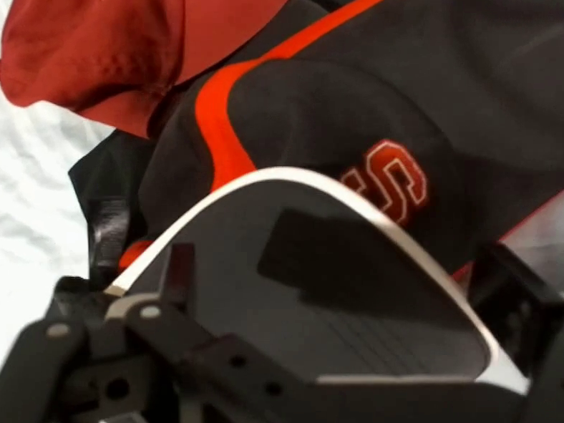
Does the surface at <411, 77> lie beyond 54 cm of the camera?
no
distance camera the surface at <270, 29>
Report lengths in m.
0.302 m
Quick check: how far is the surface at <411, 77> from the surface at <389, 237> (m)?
0.098 m
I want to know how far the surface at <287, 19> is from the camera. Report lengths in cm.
29.8 cm
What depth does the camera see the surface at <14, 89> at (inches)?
12.5 in
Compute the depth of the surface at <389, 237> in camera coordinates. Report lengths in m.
0.169 m
